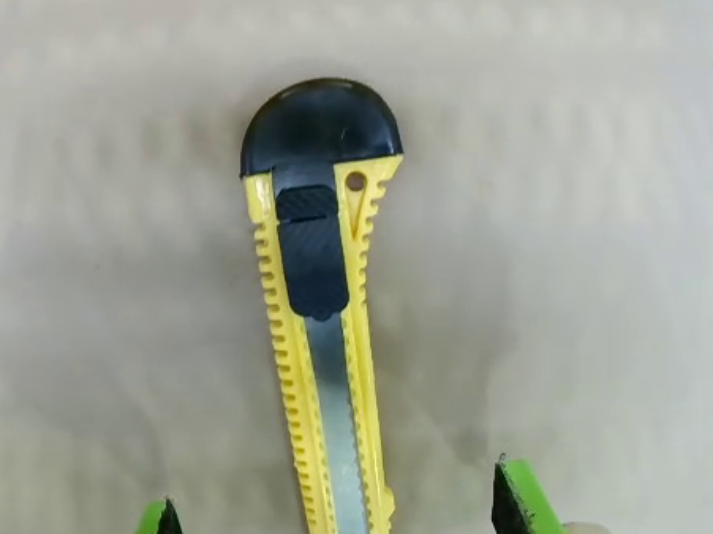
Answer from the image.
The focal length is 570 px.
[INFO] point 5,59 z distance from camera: 4.9in
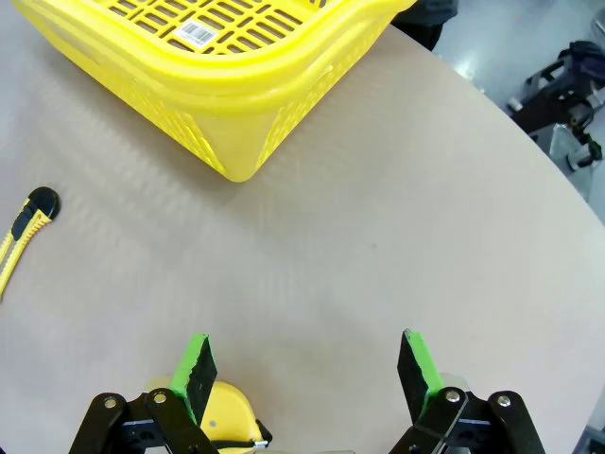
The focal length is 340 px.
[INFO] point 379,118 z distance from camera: 11.6in
